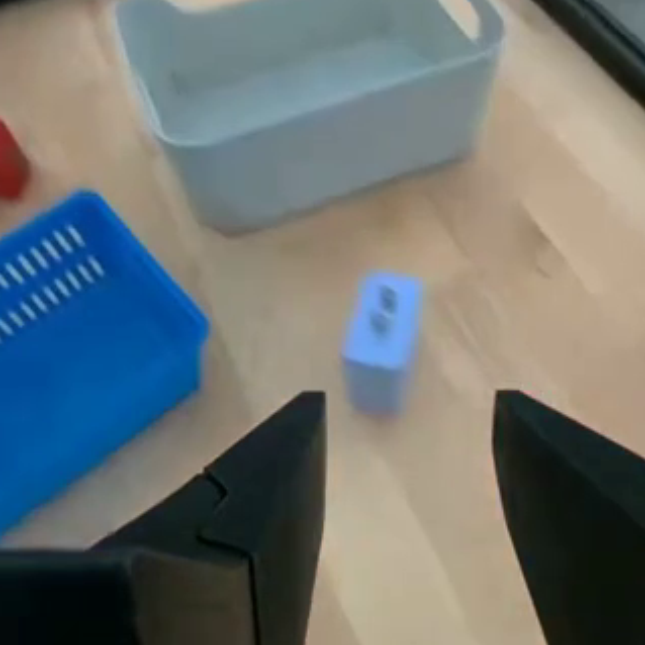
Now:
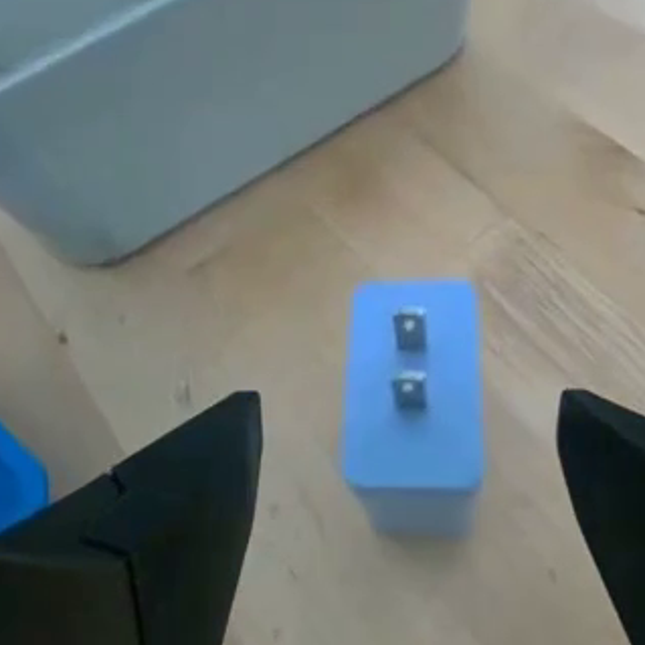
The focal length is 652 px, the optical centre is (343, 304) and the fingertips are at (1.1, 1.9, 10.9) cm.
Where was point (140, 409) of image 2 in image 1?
[238, 320]
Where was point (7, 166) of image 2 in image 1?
[209, 176]
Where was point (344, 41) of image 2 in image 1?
[396, 141]
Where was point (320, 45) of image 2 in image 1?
[382, 141]
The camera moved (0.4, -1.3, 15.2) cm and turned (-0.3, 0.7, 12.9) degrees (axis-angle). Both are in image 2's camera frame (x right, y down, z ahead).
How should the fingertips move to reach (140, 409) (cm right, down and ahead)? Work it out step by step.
Same point in image 1: (238, 320)
Lens distortion: small
Without the rotation = (238, 320) rotated by (0.3, -0.7, -12.9) degrees = (236, 341)
Shift in x = 236 - 140 = 96 px
Pixels from centre = 236 - 343 = -107 px
Depth = (focal length * move right - pixels from centre * move ahead) / shift = (652 * 0.4 - (-107) * 15.2) / 96 = (260.8 - (-1626.4)) / 96 = 1887.2 / 96 = 19.7 cm
Right of the camera = (x - centre x) * depth / focal length = (140 - 343) * 19.7 / 652 = -6.1 cm
Down from the camera = (y - centre y) * depth / focal length = (409 - 304) * 19.7 / 652 = 3.2 cm
From the fingertips = (right, down, depth) - fingertips = (-6.1, 3.2, 19.7) - (1.1, 1.9, 10.9) = (-7.2, 1.3, 8.8) cm
Between the fingers? no
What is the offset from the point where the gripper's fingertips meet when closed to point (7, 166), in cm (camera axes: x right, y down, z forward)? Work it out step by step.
Same point in image 1: (209, 176)
Lens distortion: small
Without the rotation = (209, 176) rotated by (0.3, -0.7, -12.9) degrees = (175, 206)
Shift in x = 175 - 7 = 168 px
Pixels from centre = 175 - 343 = -168 px
Depth = (focal length * move right - pixels from centre * move ahead) / shift = (652 * 0.4 - (-168) * 15.2) / 168 = (260.8 - (-2553.6)) / 168 = 2814.4 / 168 = 16.8 cm
Right of the camera = (x - centre x) * depth / focal length = (7 - 343) * 16.8 / 652 = -8.7 cm
Down from the camera = (y - centre y) * depth / focal length = (166 - 304) * 16.8 / 652 = -3.6 cm
From the fingertips = (right, down, depth) - fingertips = (-8.7, -3.6, 16.8) - (1.1, 1.9, 10.9) = (-9.8, -5.5, 5.9) cm
Between the fingers? no
